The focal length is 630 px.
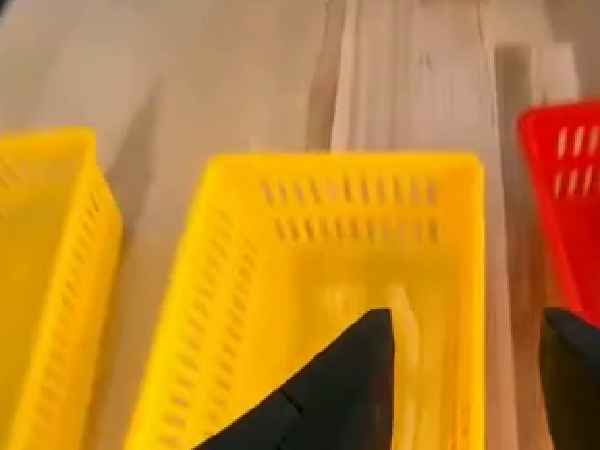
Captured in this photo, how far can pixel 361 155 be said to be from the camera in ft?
0.822

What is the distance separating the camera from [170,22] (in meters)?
0.407

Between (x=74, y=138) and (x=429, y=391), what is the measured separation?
18.5 cm

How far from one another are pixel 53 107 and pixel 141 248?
0.121 metres

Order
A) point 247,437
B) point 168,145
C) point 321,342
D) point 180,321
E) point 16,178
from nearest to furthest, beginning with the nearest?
point 247,437 < point 180,321 < point 321,342 < point 16,178 < point 168,145

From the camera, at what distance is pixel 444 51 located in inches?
13.70

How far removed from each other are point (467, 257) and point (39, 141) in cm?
19.0

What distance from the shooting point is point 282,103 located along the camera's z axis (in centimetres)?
35.2

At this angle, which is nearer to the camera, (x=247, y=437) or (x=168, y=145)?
(x=247, y=437)

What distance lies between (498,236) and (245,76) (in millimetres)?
175

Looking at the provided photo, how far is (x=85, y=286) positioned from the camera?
0.916 feet

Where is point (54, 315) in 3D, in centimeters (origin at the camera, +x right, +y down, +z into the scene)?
(-9.0, 3.4, 25.2)

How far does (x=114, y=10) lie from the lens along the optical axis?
0.424 meters

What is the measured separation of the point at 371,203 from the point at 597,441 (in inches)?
7.67

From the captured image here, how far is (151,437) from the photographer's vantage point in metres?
0.219

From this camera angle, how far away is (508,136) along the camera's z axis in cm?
30.9

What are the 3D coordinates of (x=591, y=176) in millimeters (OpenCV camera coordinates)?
(134, -22, 270)

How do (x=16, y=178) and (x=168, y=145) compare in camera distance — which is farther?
(x=168, y=145)

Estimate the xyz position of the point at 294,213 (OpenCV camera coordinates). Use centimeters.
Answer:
(-0.1, -0.5, 27.8)

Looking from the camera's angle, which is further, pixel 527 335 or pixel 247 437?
pixel 527 335

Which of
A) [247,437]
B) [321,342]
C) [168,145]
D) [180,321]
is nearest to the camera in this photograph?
[247,437]

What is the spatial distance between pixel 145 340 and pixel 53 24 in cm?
23.9

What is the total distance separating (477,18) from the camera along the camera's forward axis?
0.356 meters
